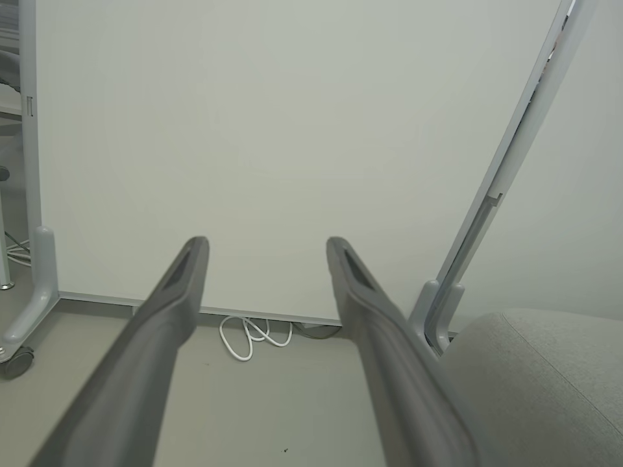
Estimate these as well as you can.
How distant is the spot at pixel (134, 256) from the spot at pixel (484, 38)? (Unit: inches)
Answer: Approx. 34.1 inches.
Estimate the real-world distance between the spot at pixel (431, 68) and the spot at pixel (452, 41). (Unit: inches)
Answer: Approx. 2.4 inches.
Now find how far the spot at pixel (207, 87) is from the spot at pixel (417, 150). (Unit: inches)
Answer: Approx. 18.0 inches.
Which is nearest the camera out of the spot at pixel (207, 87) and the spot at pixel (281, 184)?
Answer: The spot at pixel (207, 87).
